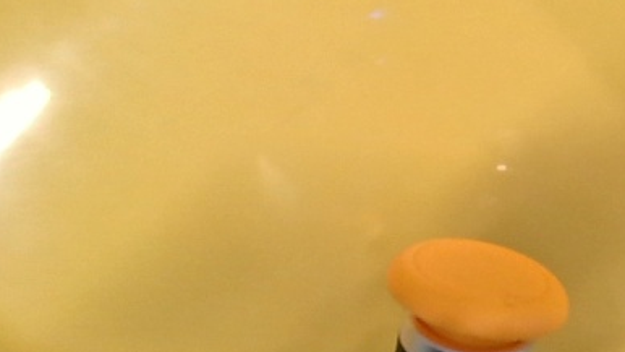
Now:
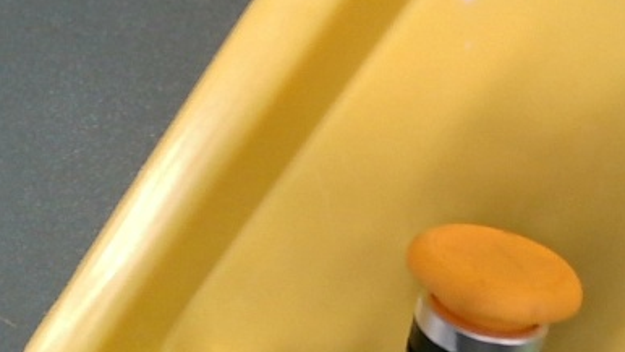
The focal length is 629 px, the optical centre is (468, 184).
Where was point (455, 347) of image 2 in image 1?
moved
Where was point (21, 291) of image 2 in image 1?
out of view
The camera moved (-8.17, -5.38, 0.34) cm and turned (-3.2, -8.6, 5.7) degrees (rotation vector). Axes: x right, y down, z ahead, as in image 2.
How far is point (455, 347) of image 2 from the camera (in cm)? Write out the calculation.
Same point in image 1: it moved, so can't triangulate
Depth ≈ 12.6 cm
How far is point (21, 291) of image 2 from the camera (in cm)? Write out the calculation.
Same point in image 1: out of view, so can't triangulate
Depth ≈ 18.1 cm
